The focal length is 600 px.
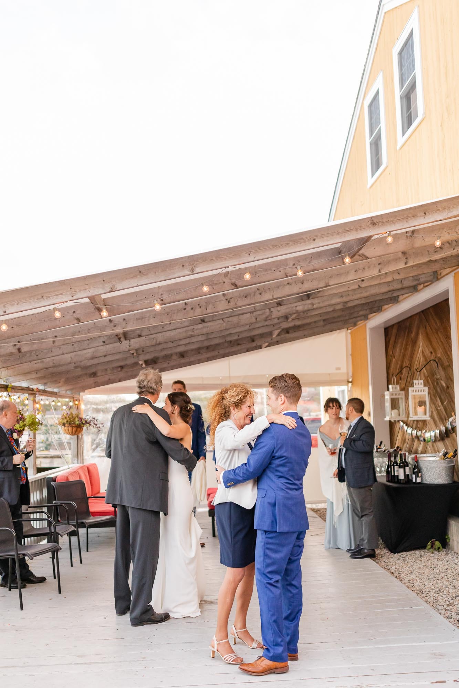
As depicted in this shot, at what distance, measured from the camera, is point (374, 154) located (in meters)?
8.99

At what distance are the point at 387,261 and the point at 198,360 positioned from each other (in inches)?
197

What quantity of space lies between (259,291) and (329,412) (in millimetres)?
1604

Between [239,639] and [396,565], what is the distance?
2728mm

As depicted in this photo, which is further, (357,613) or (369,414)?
(369,414)

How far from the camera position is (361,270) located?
22.2 feet

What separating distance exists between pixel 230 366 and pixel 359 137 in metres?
4.47

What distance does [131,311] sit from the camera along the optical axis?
20.6 ft

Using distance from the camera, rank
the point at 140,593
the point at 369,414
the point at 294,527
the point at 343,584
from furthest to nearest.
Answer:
the point at 369,414 → the point at 343,584 → the point at 140,593 → the point at 294,527

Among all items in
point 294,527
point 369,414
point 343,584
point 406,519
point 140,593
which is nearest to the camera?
point 294,527

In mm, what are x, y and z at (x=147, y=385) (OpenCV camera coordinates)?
(-571, 290, 4195)

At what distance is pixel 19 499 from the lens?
535cm

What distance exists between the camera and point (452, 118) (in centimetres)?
579

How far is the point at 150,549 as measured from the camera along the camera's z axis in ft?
13.4

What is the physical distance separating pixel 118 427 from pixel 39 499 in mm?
4732

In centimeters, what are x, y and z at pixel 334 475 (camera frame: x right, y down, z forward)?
(111, 140, 635)

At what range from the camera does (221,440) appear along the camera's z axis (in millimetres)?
3479

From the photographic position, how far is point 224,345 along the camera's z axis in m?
10.2

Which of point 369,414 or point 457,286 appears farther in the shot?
point 369,414

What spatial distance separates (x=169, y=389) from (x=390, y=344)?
4.01 meters

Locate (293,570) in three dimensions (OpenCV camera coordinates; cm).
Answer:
(36, 125, 331)

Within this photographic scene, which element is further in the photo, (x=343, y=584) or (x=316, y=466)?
(x=316, y=466)

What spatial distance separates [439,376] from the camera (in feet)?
25.1
